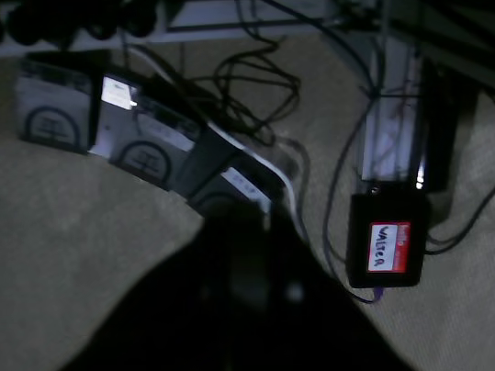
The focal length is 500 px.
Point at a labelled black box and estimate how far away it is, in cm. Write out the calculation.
Pixel: (390, 242)
Opposite edges: (382, 287), (391, 188)
Apparent size = sqrt((391 - 382)^2 + (287 - 188)^2) = 99 px
Actual size ≈ 12.9 cm
Distance = focal length * actual size / apparent size = 500 * 12.9 / 99 = 65.2 cm
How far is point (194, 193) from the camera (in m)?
0.680
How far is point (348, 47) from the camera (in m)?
0.555
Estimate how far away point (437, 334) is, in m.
0.846
